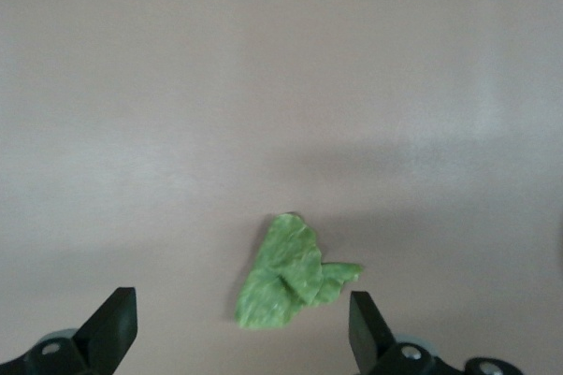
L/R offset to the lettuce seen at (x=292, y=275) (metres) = 0.03 right
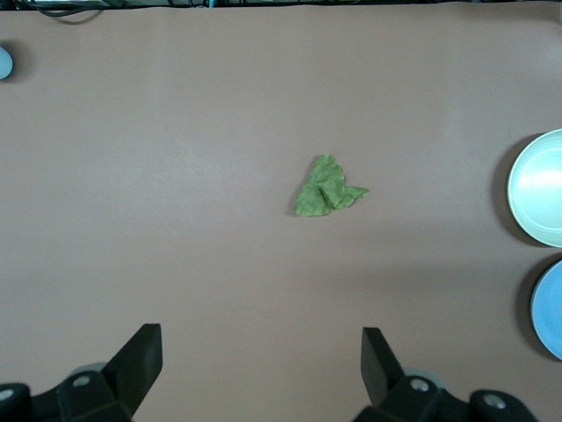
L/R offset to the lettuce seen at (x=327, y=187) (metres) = 0.08 right
